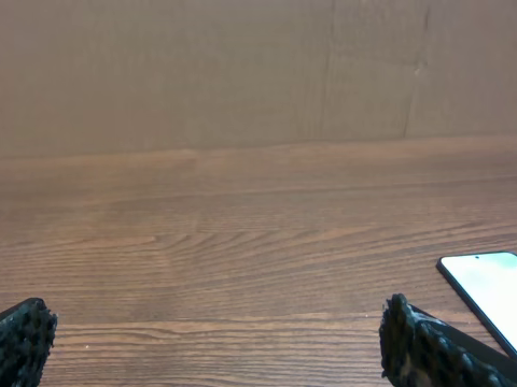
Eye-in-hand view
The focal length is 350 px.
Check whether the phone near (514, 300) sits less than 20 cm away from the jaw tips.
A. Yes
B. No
B
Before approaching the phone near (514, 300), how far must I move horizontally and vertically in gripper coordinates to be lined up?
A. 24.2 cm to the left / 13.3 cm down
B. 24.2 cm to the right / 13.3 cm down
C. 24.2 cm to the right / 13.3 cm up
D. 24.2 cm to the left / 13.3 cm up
B
